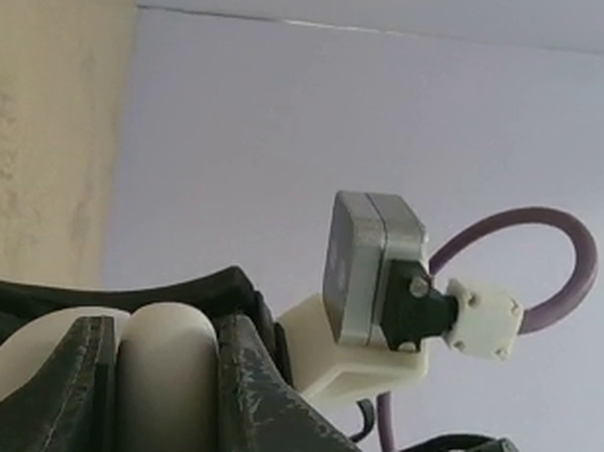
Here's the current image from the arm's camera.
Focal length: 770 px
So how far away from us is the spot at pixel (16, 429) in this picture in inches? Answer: about 3.4 inches
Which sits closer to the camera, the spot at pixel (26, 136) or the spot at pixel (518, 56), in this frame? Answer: the spot at pixel (26, 136)
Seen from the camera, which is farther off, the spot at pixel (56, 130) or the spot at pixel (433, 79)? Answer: the spot at pixel (433, 79)
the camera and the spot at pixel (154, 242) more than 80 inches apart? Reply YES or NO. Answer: NO
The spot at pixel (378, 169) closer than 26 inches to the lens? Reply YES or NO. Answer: NO
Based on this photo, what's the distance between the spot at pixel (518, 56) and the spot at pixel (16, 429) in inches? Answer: about 38.7 inches
